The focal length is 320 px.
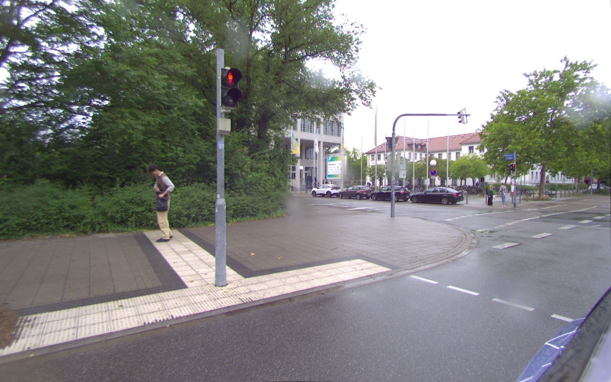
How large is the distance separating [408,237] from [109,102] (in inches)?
393

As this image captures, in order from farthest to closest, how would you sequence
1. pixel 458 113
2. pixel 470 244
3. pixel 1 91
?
pixel 458 113 → pixel 1 91 → pixel 470 244

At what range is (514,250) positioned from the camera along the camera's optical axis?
773 cm

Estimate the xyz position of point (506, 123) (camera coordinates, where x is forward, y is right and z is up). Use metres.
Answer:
(26.90, 17.43, 5.28)

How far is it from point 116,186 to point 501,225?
47.0 ft

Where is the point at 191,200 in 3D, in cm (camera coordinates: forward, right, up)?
(1016, -352, -41)

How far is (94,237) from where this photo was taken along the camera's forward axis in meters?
7.98

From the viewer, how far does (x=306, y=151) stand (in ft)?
232

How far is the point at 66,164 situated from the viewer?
9.15 meters

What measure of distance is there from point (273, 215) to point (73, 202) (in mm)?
6898

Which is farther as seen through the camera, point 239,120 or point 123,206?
point 239,120

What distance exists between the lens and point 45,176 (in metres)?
9.36

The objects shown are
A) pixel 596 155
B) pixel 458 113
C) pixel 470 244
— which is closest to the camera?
pixel 470 244

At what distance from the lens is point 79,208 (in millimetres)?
8471

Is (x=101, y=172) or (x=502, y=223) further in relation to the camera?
(x=502, y=223)

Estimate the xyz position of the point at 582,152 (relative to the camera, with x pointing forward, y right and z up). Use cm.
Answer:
(3651, 3244, 394)

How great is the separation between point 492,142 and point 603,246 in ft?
81.2

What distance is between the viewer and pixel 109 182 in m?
10.3

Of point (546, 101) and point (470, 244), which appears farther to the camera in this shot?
point (546, 101)

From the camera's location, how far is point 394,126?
16.3 m

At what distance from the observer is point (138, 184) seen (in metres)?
10.6

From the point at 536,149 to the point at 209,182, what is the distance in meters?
26.8

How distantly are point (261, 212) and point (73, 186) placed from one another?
6195 millimetres
